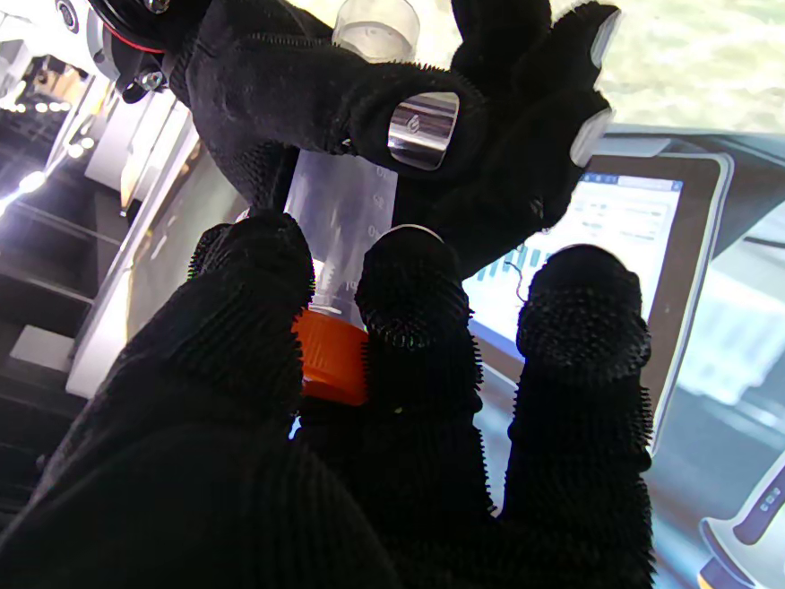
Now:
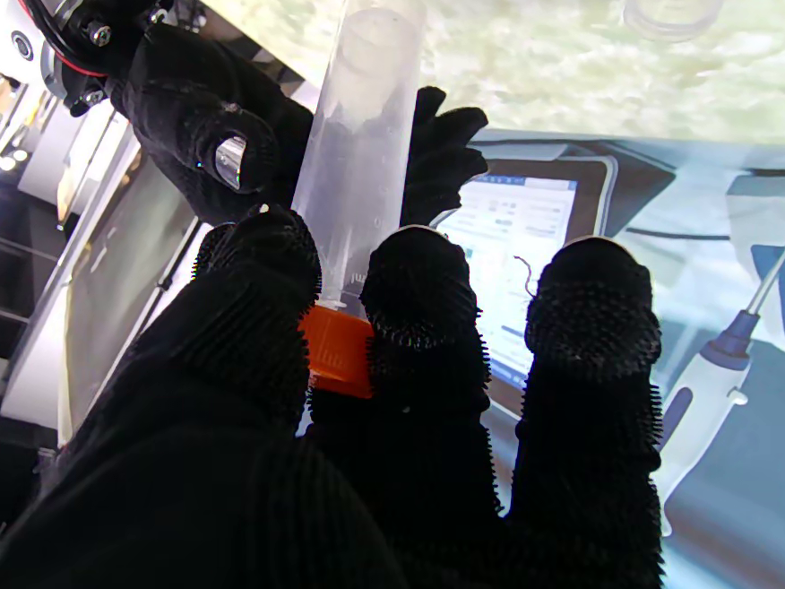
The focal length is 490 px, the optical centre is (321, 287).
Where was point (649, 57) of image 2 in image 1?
out of view
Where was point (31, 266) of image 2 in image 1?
[96, 250]
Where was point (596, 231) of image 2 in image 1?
[706, 239]
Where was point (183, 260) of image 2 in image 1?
hidden
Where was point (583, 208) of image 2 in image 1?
[690, 212]
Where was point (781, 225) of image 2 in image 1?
out of view
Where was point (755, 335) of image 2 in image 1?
out of view
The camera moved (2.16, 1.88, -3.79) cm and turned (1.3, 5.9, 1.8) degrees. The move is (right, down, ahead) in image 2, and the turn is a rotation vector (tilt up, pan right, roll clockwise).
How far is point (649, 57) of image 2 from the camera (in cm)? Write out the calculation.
Same point in image 1: out of view, so can't triangulate
Depth ≈ 39.8 cm
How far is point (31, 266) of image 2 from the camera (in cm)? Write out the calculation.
Same point in image 1: (96, 250)
Lens distortion: small
Without the rotation = (96, 250) rotated by (-1.3, -5.9, -1.8) degrees = (31, 268)
Parallax in y = 268 - 266 = 2 px, too small to triangulate
Depth ≈ 457.9 cm
